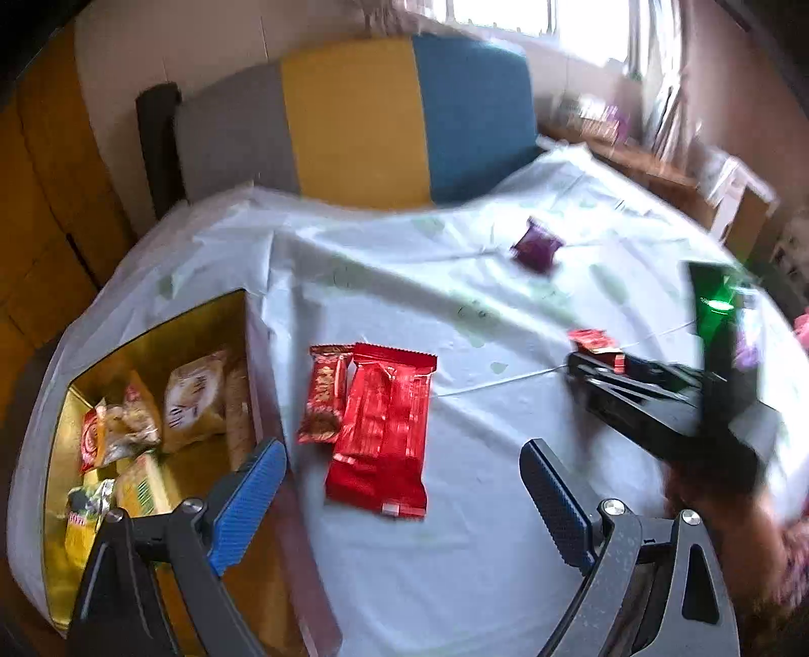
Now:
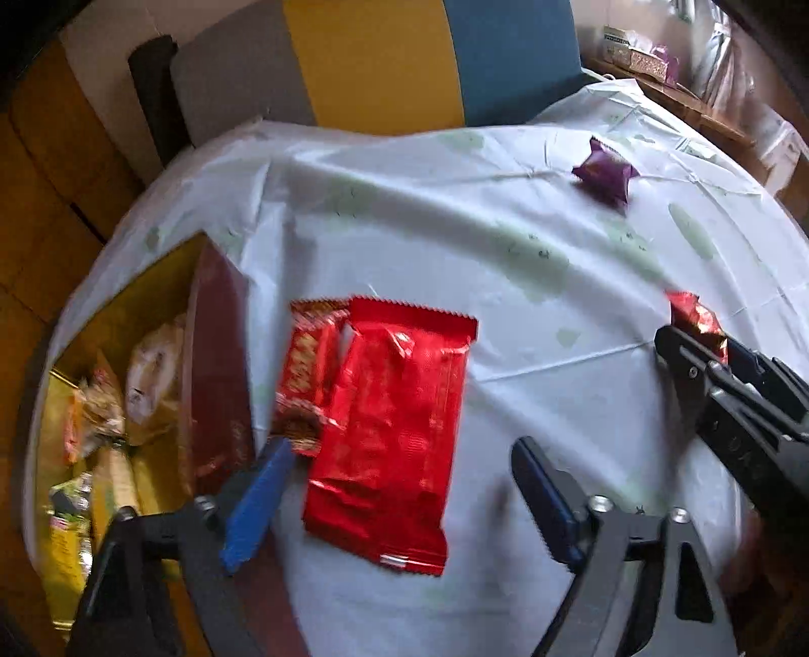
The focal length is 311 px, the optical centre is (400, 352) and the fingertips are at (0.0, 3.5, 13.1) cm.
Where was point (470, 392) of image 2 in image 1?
[433, 402]
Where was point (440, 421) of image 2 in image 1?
[416, 416]
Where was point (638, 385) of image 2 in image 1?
[552, 394]
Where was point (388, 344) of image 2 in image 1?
[380, 372]
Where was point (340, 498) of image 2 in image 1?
[353, 467]
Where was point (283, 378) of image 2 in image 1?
[310, 394]
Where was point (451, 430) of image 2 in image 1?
[423, 422]
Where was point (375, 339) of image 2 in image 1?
[372, 369]
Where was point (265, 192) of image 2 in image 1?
[273, 260]
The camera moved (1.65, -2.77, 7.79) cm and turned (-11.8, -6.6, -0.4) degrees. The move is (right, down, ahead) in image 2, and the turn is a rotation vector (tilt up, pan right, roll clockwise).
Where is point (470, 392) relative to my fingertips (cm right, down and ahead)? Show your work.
Match in image 1: (433, 402)
Lens distortion: small
Without the rotation = (433, 402) rotated by (11.8, 6.6, 0.4) degrees = (469, 338)
Parallax in y = 338 - 392 = -54 px
Pixels from centre = 338 - 352 = -14 px
Depth = (focal length × move down - pixels from centre × move ahead) / parallax = (311 × (-2.77) - (-14) × 7.79) / (-54) = (-861.47 - (-109.06)) / (-54) = -752.41 / (-54) = 13.9 cm
Right of the camera = (x - centre x) × depth / focal length = (470 - 400) × 13.9 / 311 = 3.1 cm
Down from the camera = (y - centre y) × depth / focal length = (392 - 352) × 13.9 / 311 = 1.8 cm
From the fingertips = (right, down, depth) - fingertips = (3.1, 1.8, 13.9) - (0.0, 3.5, 13.1) = (3.1, -1.7, 0.8) cm
Would closing now pinch that exact spot? maybe
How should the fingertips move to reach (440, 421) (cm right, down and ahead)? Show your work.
Match in image 1: (416, 416)
Lens distortion: small
Without the rotation = (416, 416) rotated by (11.8, 6.6, 0.4) degrees = (451, 352)
Parallax in y = 352 - 421 = -69 px
Pixels from centre = 352 - 352 = 0 px
Depth = (focal length × move down - pixels from centre × move ahead) / parallax = (311 × (-2.77) - 0 × 7.79) / (-69) = (-861.47 - 0) / (-69) = -861.47 / (-69) = 12.5 cm
Right of the camera = (x - centre x) × depth / focal length = (440 - 400) × 12.5 / 311 = 1.6 cm
Down from the camera = (y - centre y) × depth / focal length = (421 - 352) × 12.5 / 311 = 2.8 cm
From the fingertips = (right, down, depth) - fingertips = (1.6, 2.8, 12.5) - (0.0, 3.5, 13.1) = (1.6, -0.7, -0.6) cm
Would closing now pinch that exact spot? yes
